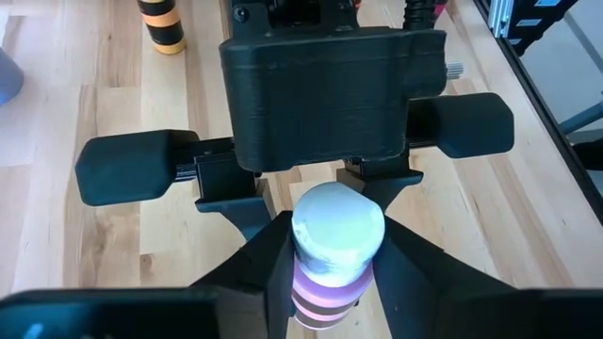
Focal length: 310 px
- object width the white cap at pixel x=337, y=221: 2.6 centimetres
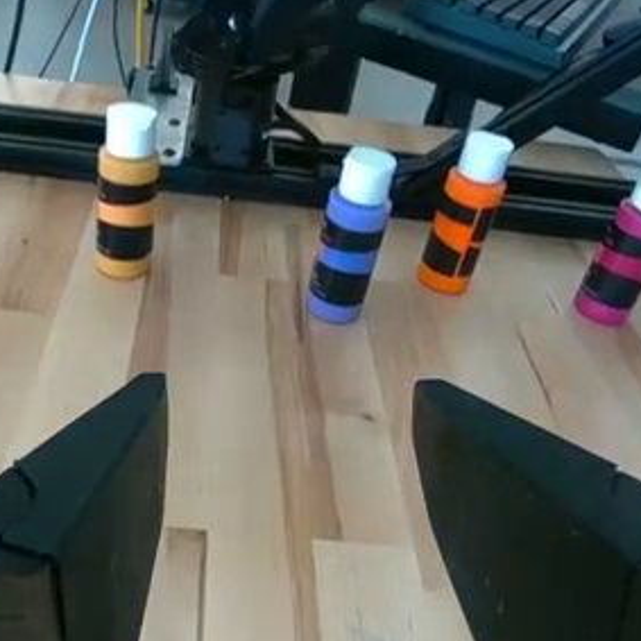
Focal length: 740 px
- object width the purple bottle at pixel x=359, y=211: 3.0 centimetres
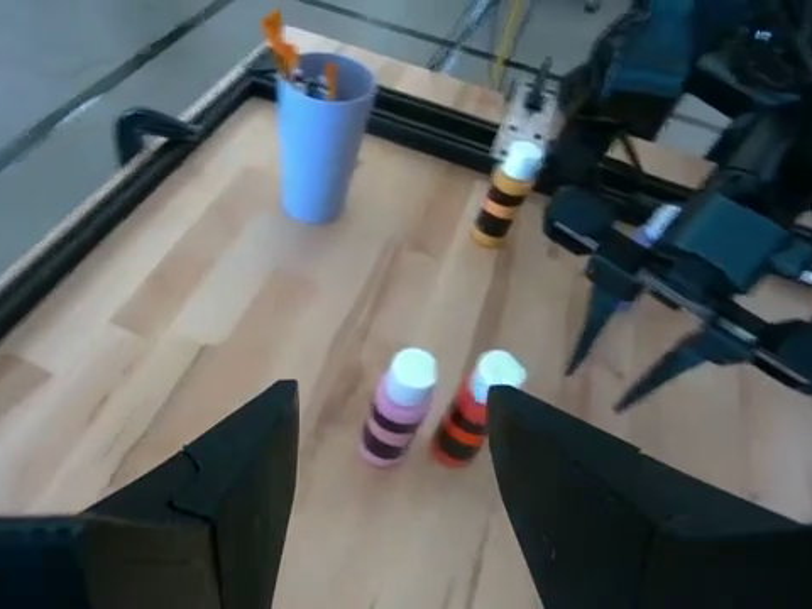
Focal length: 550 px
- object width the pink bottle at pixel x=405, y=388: 2.9 centimetres
